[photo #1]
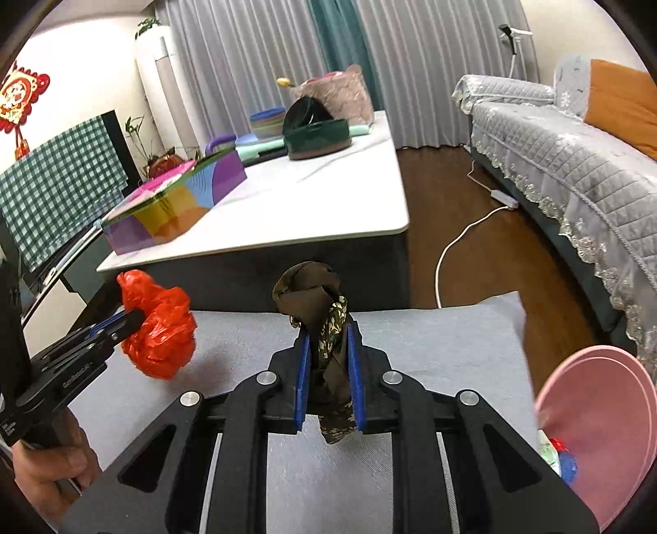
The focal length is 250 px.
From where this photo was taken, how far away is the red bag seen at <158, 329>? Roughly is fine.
17 centimeters, roughly.
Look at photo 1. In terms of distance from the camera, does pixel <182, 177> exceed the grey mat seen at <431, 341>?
Yes.
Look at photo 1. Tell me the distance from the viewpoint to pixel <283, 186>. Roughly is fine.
Roughly 36 centimeters from the viewpoint.
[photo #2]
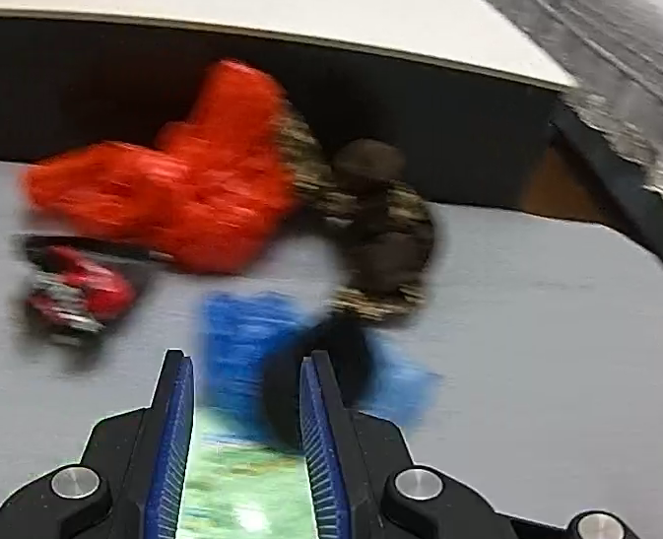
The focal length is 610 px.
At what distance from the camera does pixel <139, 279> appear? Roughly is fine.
It's roughly 29 centimeters from the lens.
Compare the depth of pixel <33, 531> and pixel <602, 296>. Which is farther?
Pixel <602, 296> is the more distant one.
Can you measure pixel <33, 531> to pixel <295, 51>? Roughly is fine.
About 29 centimeters apart.
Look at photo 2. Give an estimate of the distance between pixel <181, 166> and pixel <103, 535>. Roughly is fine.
Best guess: 23 centimeters.
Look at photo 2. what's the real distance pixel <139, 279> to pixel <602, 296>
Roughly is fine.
About 28 centimeters.
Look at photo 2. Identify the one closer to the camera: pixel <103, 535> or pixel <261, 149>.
Pixel <103, 535> sits closer.
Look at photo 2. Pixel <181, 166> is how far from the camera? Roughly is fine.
28 centimeters.
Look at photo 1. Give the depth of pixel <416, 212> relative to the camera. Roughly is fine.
Looks like 103 centimeters.
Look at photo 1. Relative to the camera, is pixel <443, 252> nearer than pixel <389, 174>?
No.
